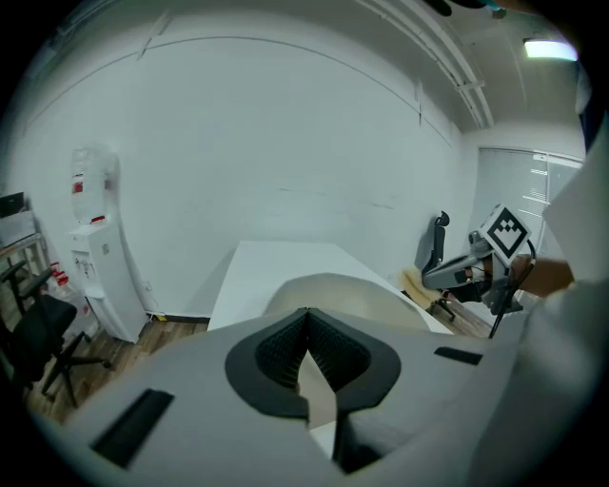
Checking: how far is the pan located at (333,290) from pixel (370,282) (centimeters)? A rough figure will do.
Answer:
Roughly 10 centimeters.
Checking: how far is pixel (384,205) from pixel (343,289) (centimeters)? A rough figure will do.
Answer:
Roughly 113 centimeters.
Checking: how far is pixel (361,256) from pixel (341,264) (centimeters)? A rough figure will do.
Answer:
Roughly 67 centimeters.
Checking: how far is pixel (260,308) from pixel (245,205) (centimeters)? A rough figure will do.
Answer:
Roughly 67 centimeters.
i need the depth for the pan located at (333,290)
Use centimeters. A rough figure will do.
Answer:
Close to 36 centimeters.
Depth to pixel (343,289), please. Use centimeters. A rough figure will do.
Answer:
Somewhere near 36 centimeters.
